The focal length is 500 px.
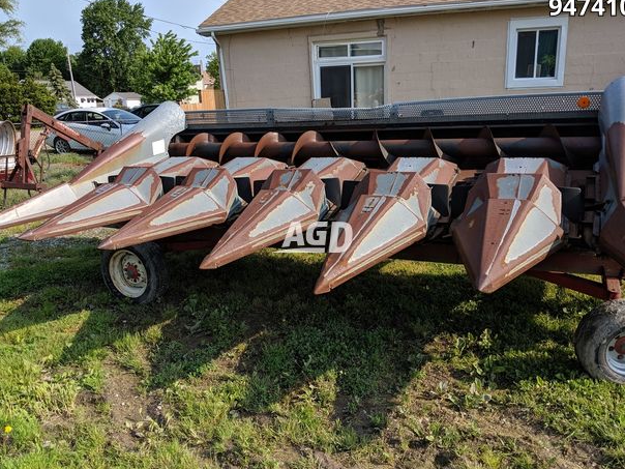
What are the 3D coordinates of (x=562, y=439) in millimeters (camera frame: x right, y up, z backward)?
(1240, -1016, -2499)

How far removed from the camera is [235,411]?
113 inches

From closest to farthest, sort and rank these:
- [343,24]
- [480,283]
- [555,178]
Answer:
[480,283]
[555,178]
[343,24]

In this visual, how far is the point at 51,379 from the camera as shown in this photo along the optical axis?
3.24 metres

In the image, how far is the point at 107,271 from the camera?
14.0 ft

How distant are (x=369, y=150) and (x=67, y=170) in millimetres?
9850

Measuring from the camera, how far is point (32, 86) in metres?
24.2

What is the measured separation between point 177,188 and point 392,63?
23.2ft

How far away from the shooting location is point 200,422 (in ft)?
9.01

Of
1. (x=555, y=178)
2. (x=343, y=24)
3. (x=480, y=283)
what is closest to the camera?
(x=480, y=283)

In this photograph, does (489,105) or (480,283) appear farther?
(489,105)

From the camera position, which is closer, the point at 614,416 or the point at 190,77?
the point at 614,416

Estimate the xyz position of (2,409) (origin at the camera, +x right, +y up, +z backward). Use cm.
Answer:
(-180, -102, -293)

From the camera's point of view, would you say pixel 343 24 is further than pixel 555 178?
Yes

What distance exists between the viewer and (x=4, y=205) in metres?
8.44

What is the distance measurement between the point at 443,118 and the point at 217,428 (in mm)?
2834

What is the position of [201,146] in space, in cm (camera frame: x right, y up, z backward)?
(-103, 82, -468)

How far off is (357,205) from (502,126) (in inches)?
67.5

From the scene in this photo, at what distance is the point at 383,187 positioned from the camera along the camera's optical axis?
2.91 m

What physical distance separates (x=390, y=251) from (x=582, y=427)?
131cm

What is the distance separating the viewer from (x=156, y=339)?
12.0ft

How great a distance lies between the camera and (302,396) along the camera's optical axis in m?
2.92

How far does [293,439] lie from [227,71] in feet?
29.6
